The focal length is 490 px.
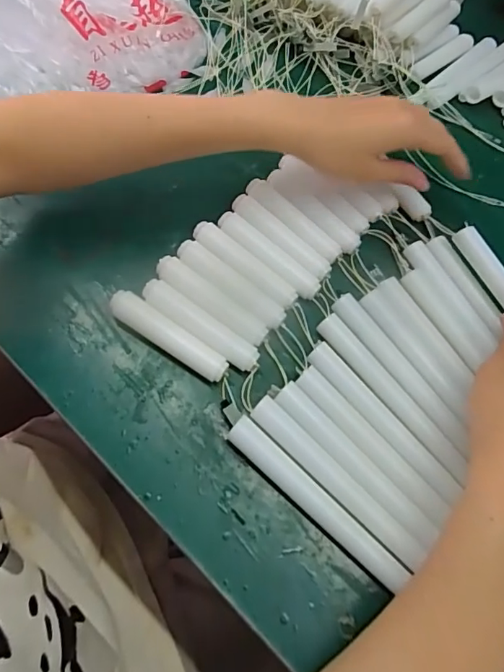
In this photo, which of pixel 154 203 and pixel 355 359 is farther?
pixel 154 203

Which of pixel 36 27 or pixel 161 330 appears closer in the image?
pixel 161 330

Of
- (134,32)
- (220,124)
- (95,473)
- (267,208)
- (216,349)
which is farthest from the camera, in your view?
(95,473)

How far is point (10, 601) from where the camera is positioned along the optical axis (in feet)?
0.994

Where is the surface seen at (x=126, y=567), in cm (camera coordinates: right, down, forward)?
(-12.4, 20.4, 53.0)

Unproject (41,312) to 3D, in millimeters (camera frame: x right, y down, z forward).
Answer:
(-153, -21, 346)

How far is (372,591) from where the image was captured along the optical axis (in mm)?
307

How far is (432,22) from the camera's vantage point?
44.4 cm

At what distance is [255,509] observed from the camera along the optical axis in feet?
1.023

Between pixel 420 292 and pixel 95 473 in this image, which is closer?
pixel 420 292

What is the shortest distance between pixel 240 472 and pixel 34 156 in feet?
0.767

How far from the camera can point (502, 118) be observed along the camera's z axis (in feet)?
1.441

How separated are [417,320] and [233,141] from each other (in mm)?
177

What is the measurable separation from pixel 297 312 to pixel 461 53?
351 mm

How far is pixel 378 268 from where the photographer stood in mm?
372

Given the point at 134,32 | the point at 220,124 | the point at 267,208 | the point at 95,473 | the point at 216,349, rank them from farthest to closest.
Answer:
1. the point at 95,473
2. the point at 134,32
3. the point at 267,208
4. the point at 216,349
5. the point at 220,124

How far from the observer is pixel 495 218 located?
1.337 ft

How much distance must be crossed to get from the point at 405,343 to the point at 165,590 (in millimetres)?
363

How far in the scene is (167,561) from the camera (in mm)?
584

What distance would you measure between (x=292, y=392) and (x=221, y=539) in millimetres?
88

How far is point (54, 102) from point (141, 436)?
8.61 inches

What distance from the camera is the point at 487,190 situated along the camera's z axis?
41.0 cm

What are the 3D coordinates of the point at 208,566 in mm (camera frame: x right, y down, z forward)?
(-26, 113, 299)
